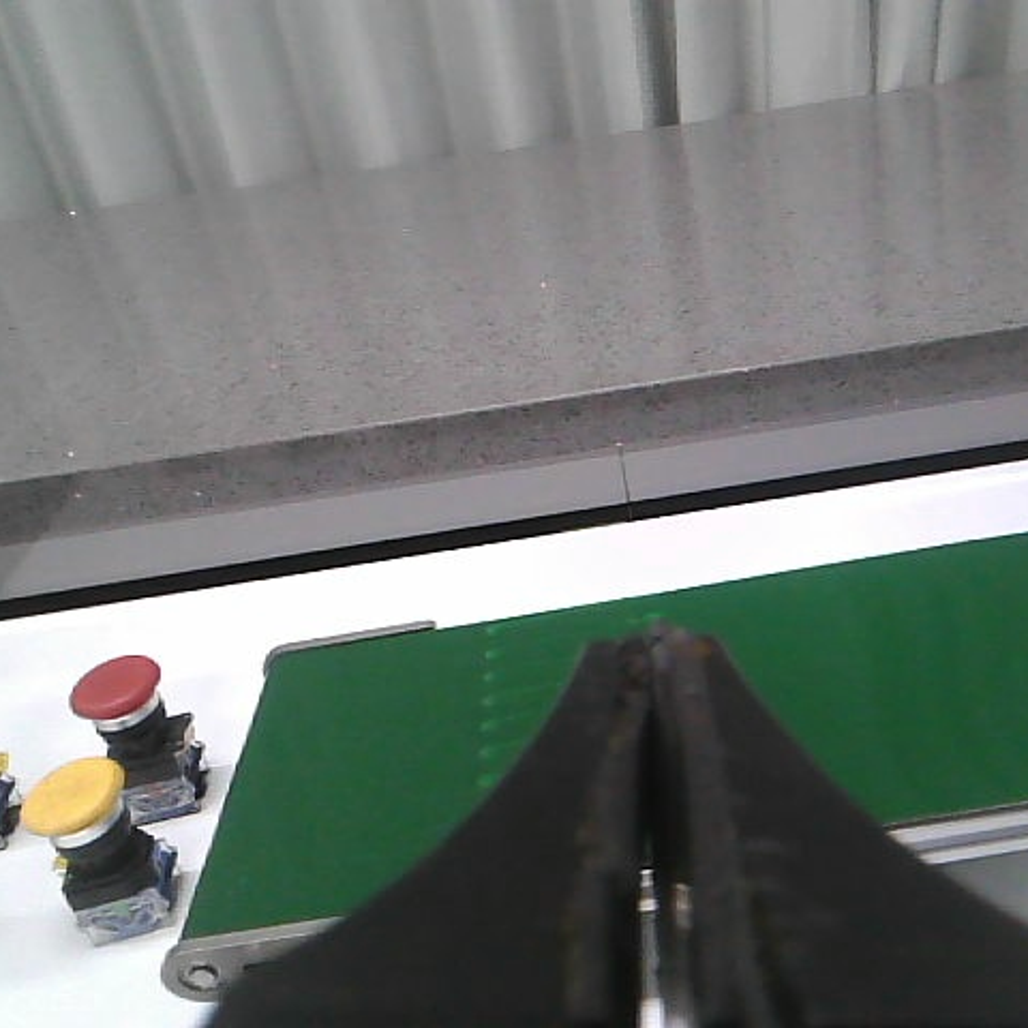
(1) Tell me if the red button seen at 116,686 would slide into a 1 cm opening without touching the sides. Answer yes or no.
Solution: No
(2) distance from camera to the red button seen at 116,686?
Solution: 470 mm
